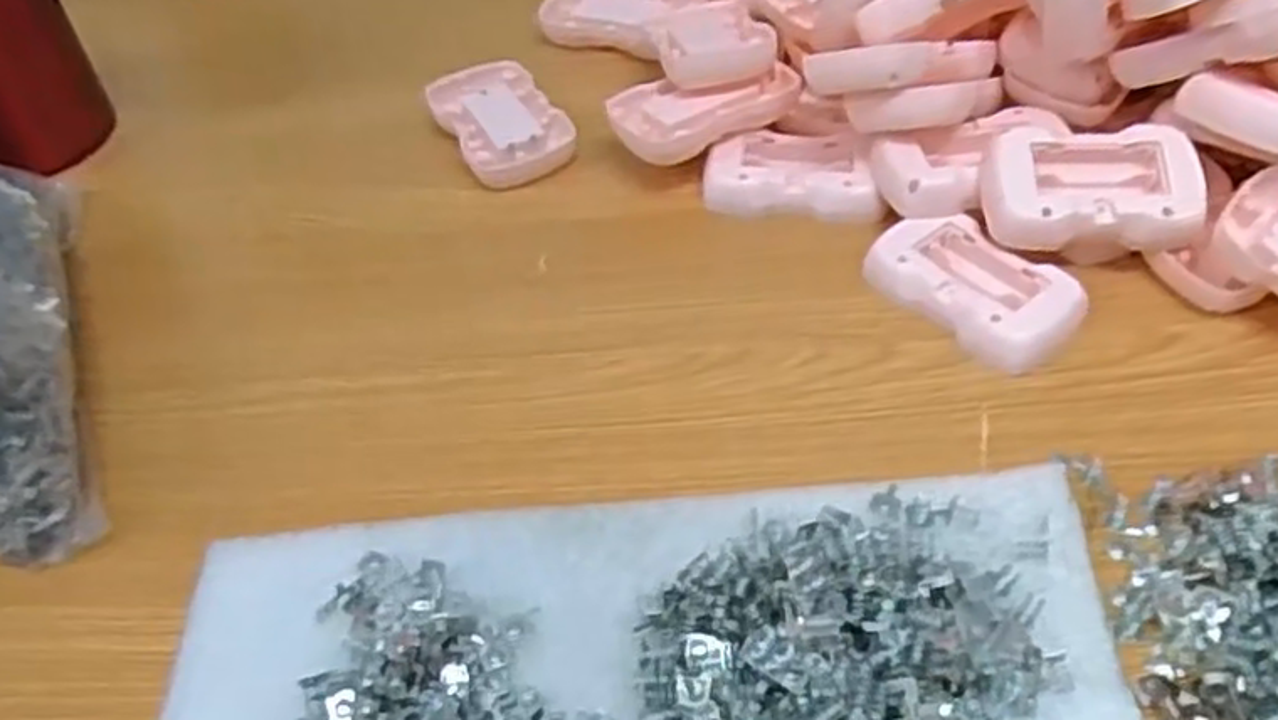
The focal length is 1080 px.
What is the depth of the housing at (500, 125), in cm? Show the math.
Edge pixels: (465, 68), (542, 177)
Real size ≈ 6.8 cm
Apparent size = √((542 − 465)² + (177 − 68)²) = 133 px
Distance from the camera = focal length × real size ÷ apparent size = 1080 × 6.8 ÷ 133 = 55.2 cm
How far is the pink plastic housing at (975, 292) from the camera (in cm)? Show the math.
Edge pixels: (881, 234), (1065, 341)
Real size ≈ 8.8 cm
Apparent size = √((1065 − 881)² + (341 − 234)²) = 213 px
Distance from the camera = focal length × real size ÷ apparent size = 1080 × 8.8 ÷ 213 = 44.6 cm
